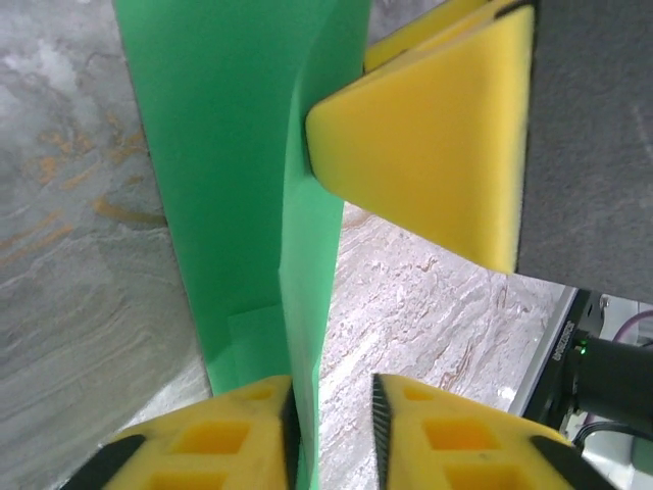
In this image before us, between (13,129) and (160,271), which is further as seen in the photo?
(160,271)

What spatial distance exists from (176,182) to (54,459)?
0.066 meters

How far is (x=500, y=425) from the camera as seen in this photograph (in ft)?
0.215

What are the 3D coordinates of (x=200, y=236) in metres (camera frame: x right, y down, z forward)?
(-0.034, -0.002, 0.103)

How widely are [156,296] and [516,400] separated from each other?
10.52 inches

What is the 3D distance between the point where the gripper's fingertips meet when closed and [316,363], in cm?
3.9

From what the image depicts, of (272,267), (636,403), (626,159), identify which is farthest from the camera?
(636,403)

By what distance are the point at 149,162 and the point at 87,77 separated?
0.021 m

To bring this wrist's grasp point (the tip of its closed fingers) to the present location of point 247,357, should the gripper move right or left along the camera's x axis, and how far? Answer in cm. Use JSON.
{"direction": "left", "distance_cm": 2.6}

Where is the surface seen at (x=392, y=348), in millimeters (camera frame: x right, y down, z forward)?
(25, 43, 167)

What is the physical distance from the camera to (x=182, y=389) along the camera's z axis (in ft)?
0.338

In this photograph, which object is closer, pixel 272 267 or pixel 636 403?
pixel 272 267

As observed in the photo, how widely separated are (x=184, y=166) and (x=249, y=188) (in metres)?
0.019

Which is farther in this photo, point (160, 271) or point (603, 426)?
point (603, 426)

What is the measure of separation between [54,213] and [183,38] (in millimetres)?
50

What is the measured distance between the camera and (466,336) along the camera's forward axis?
0.214 meters

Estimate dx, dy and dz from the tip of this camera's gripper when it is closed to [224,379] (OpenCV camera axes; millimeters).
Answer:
(-31, 2, 18)

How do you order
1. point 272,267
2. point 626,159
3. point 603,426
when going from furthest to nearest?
point 603,426, point 272,267, point 626,159

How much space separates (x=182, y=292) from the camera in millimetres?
101

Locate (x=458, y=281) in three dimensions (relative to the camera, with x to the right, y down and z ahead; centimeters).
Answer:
(6.4, 1.8, 20.3)

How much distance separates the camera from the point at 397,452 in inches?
2.59

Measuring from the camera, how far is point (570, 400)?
31.9 centimetres

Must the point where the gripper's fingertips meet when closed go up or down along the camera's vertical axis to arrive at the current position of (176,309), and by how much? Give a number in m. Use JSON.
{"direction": "up", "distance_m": 0.019}

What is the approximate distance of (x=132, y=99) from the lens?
0.089 meters

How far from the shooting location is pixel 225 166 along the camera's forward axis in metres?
0.106

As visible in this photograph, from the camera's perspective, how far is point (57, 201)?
81 millimetres

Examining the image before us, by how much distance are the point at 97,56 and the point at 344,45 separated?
0.059 m
